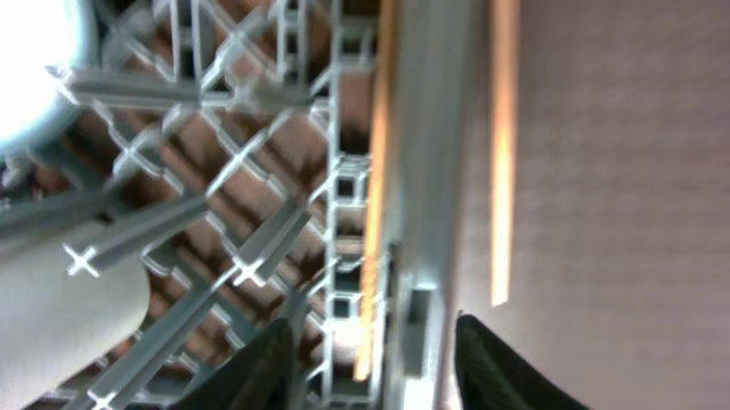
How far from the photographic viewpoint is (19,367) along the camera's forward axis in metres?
0.123

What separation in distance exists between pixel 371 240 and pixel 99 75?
0.127 meters

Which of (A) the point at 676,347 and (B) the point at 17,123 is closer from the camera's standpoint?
(B) the point at 17,123

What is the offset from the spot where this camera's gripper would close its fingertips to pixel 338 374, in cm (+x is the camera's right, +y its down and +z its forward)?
(-1.7, 6.9, 13.0)

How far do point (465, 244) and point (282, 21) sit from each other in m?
0.145

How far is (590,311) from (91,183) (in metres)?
0.282

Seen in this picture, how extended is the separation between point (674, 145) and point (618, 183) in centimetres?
3.3

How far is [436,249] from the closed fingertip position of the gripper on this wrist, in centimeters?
3.1

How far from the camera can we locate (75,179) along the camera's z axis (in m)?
0.184

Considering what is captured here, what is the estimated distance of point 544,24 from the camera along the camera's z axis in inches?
6.98

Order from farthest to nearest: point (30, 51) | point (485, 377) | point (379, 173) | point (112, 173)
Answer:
point (112, 173), point (379, 173), point (30, 51), point (485, 377)

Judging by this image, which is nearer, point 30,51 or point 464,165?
point 30,51

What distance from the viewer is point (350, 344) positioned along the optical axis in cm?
22.0

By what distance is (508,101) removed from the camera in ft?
0.599

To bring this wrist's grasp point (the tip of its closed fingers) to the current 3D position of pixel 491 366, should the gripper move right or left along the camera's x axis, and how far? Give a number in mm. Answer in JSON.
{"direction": "right", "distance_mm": 23}

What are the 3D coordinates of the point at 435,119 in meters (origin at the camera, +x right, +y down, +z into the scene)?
(0.018, -0.023, 0.097)

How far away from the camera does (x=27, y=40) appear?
0.119 meters

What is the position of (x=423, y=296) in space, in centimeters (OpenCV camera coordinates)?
(1.7, 2.8, 11.5)

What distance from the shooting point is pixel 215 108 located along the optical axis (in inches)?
7.07

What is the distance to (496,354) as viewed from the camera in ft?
0.226

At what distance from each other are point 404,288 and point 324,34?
122mm

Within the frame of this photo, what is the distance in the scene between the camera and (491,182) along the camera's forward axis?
0.196 metres

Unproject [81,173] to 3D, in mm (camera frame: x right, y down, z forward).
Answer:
(-147, -16, 188)

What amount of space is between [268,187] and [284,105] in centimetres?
7.7

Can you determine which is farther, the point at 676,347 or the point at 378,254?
the point at 676,347

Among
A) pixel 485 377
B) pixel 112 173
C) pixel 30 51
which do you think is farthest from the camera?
pixel 112 173

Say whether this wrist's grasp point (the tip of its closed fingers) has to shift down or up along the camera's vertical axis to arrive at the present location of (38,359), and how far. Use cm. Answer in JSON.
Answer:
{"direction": "down", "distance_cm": 2.0}
